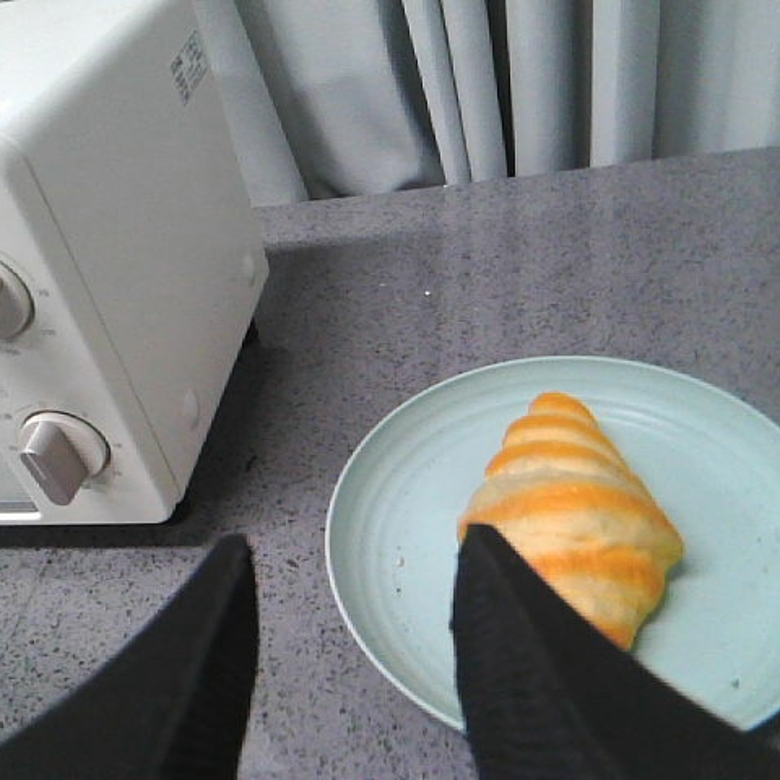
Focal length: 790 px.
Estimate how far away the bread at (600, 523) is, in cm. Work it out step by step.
True size ≈ 7.9 cm
Opposite edges: (498, 454), (667, 569)
Size in the image = sqrt((667 - 498)^2 + (569 - 454)^2) = 204 px
Distance = focal length * true size / size in the image = 790 * 7.9 / 204 = 30.6 cm
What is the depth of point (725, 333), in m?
0.43
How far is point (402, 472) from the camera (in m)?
0.38
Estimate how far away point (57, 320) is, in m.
0.29
